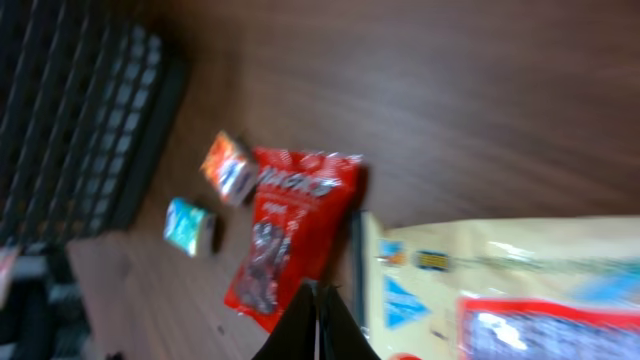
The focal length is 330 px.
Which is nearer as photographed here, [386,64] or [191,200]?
[386,64]

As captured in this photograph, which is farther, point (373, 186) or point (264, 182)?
point (264, 182)

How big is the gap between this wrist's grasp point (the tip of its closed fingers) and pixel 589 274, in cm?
12.1

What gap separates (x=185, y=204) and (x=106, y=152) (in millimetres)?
178

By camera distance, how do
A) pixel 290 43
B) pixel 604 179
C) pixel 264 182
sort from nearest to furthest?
1. pixel 604 179
2. pixel 264 182
3. pixel 290 43

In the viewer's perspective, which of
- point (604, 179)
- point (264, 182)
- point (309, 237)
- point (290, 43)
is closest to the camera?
point (604, 179)

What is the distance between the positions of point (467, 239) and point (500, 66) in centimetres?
11.8

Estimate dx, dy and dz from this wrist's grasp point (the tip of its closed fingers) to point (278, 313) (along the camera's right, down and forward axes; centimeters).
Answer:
(-2.9, 6.9, 15.6)

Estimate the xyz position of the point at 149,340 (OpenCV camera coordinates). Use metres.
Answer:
(-0.234, 0.226, 0.450)

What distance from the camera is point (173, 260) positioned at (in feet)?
1.429

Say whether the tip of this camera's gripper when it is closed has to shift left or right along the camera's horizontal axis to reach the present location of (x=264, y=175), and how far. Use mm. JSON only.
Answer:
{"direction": "left", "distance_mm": 50}

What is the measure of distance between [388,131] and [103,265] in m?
0.592

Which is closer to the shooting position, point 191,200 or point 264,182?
point 264,182

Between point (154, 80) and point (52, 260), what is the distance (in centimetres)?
234.4

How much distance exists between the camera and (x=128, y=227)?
0.543m

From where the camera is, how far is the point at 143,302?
18.70 inches

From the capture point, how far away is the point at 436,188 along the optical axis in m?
0.228

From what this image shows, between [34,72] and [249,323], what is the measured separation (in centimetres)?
36.6

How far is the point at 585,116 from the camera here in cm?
18.1

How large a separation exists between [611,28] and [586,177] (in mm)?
84

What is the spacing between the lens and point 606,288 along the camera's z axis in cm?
13.0

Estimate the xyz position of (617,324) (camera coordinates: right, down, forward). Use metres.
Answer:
(0.117, 0.057, 0.126)

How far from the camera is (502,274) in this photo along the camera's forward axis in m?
0.163

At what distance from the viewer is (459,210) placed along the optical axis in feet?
0.708

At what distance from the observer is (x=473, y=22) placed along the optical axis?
0.227 metres

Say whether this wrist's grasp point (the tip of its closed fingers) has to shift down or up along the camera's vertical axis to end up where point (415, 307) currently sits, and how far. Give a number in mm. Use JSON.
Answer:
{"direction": "down", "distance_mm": 42}

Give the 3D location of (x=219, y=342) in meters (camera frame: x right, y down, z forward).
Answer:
(-0.107, 0.179, 0.353)
